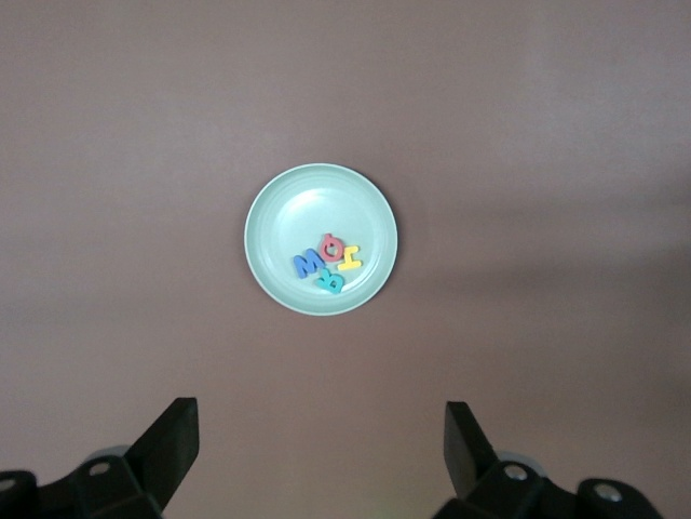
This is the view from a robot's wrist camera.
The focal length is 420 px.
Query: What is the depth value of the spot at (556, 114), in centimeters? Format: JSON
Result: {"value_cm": 52.5}
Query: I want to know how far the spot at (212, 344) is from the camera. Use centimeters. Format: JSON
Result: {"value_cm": 60.1}
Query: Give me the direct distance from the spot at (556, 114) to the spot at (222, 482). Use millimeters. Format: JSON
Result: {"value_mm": 710}
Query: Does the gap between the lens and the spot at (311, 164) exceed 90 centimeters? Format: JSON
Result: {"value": false}
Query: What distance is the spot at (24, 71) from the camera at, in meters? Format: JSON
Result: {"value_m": 0.533}
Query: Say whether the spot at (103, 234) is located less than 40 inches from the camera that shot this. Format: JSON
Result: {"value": true}
